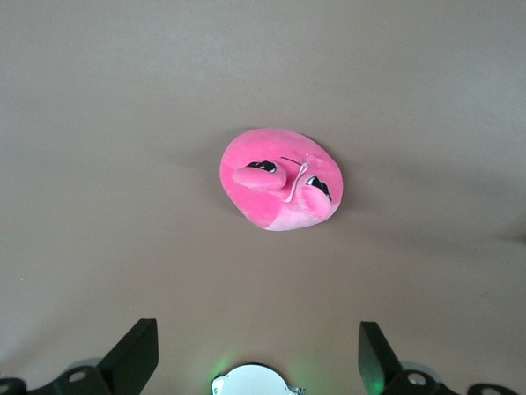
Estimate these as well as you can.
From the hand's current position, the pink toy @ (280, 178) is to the right.
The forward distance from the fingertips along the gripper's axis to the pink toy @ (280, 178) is 24.7 cm.
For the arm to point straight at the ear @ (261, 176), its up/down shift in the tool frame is 8.4 cm up.
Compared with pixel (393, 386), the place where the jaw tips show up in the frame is higher.
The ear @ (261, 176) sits 39.7 cm from the camera.
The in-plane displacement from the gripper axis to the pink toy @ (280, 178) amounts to 1.1 cm to the right and 8.2 cm up.
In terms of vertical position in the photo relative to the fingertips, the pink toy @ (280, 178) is further up.
